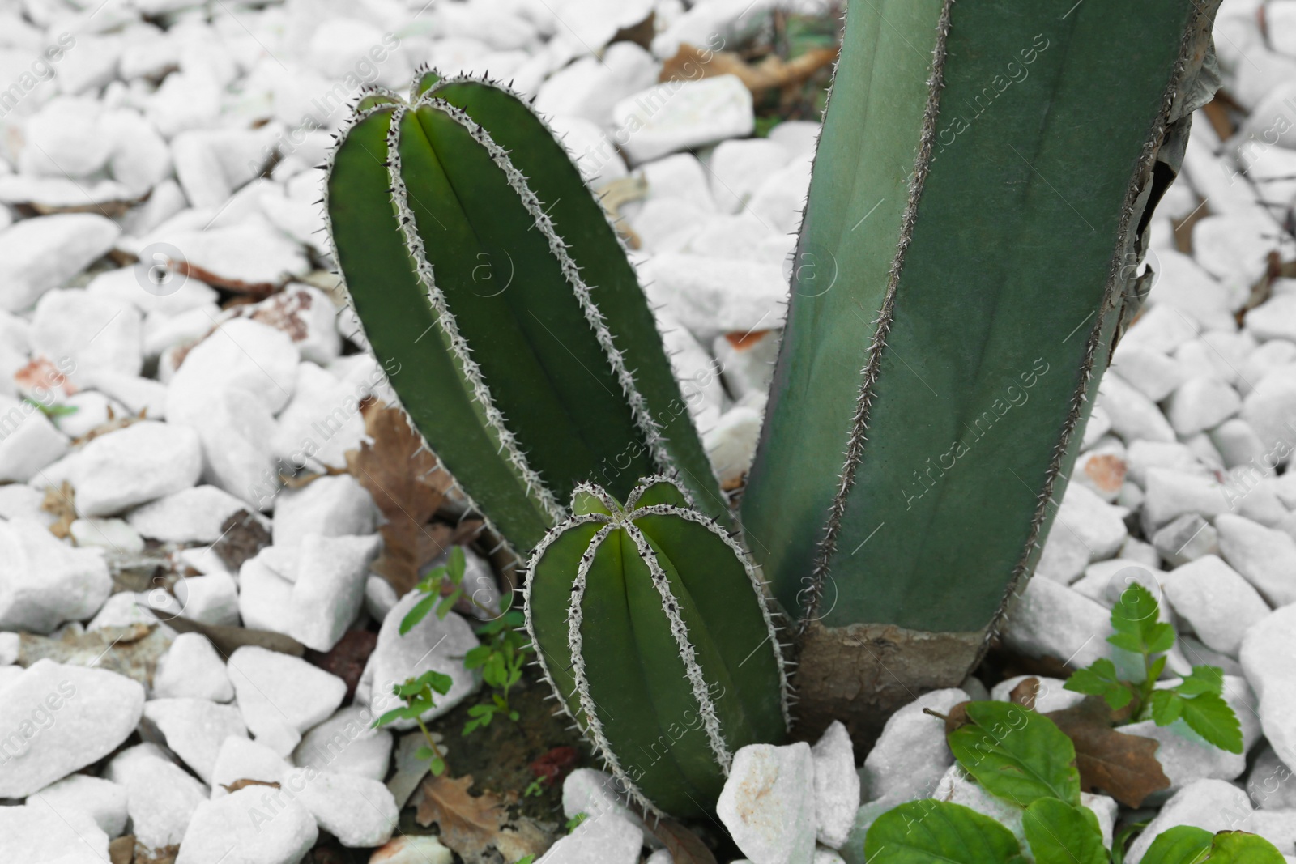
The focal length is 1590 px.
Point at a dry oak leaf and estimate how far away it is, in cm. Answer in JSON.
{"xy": [401, 491], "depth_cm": 65.4}
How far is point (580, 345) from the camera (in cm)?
53.3
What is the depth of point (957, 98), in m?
0.448
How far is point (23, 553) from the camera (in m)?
0.605
